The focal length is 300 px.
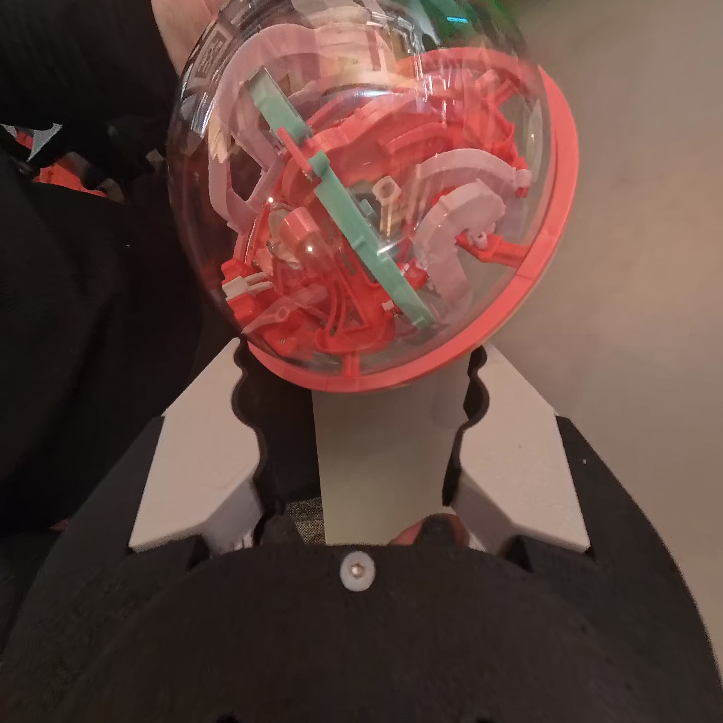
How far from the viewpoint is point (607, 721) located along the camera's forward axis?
36 millimetres

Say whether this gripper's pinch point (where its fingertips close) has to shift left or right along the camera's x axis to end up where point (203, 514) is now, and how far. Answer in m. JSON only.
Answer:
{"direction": "left", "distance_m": 0.032}

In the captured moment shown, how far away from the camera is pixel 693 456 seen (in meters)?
0.159

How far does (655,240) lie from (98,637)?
0.287 m

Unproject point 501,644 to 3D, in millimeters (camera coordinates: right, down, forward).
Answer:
(20, 39, 42)

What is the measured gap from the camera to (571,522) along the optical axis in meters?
0.061

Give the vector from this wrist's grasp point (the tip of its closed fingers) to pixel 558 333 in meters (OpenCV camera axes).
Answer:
(0.127, -0.003, 0.044)

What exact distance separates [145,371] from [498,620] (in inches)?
13.24

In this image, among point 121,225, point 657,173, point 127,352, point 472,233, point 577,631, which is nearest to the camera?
point 577,631

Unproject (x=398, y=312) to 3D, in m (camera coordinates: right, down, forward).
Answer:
(0.012, -0.016, 0.098)

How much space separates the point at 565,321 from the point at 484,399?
0.146 m

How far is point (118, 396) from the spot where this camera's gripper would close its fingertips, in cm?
25.6

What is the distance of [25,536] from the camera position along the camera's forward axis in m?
0.235

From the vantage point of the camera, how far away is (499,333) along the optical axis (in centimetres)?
21.1

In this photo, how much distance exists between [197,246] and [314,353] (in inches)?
2.24

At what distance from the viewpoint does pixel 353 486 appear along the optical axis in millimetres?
227

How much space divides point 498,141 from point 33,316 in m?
0.311

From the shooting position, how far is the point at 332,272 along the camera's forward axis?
0.094 meters

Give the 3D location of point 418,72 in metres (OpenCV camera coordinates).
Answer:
(0.016, -0.080, 0.084)

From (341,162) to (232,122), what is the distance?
0.038 metres

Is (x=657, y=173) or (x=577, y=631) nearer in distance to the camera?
(x=577, y=631)

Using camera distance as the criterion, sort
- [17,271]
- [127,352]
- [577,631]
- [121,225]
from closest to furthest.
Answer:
[577,631], [17,271], [127,352], [121,225]

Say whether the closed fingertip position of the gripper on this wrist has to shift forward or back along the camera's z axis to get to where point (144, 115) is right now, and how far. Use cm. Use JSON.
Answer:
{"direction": "forward", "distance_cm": 15.4}

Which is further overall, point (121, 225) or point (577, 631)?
point (121, 225)

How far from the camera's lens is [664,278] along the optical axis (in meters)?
0.181

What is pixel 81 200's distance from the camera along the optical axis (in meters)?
0.288

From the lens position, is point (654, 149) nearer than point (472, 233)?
No
